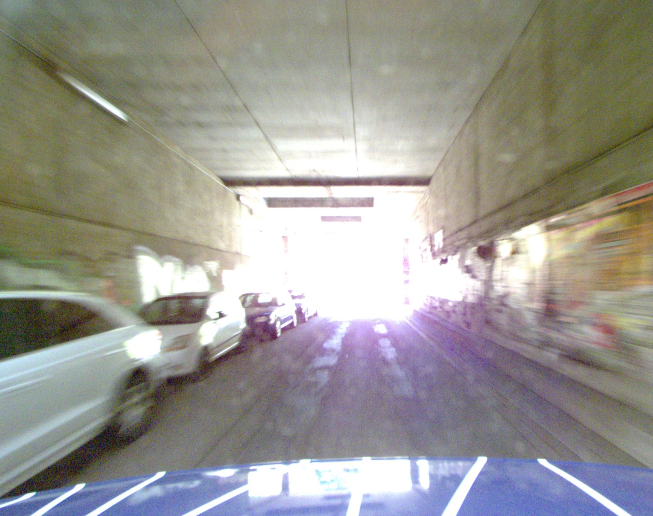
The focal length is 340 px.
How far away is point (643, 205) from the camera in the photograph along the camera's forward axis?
8.26 ft

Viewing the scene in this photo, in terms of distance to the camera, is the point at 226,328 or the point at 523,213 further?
the point at 226,328

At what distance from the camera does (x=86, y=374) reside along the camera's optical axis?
3.17 metres

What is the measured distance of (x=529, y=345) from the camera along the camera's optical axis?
14.5ft

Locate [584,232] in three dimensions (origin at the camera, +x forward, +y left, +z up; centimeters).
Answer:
(321, -263, 26)

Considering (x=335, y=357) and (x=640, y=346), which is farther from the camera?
(x=335, y=357)

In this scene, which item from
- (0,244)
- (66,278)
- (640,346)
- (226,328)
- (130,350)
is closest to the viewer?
(640,346)

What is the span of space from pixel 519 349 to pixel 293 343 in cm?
653

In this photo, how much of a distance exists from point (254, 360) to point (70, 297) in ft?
11.5

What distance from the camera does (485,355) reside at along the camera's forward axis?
5.50m

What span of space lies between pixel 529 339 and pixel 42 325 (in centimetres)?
532

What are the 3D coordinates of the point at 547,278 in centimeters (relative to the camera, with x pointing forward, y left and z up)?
(395, -276, -25)

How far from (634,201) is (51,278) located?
298 inches

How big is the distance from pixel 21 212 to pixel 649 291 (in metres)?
7.58

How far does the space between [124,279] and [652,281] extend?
27.4 ft

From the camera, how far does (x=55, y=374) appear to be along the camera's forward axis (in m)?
2.93

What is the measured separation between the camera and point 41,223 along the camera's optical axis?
5.89m

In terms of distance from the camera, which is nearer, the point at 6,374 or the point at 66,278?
the point at 6,374

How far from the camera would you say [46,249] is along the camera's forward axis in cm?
587

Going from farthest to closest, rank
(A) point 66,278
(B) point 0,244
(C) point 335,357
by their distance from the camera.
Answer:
1. (C) point 335,357
2. (A) point 66,278
3. (B) point 0,244

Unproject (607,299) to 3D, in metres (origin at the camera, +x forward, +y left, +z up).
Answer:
(2.90, -2.66, -0.38)

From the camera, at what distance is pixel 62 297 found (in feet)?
19.9

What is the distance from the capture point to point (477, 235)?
6696 mm
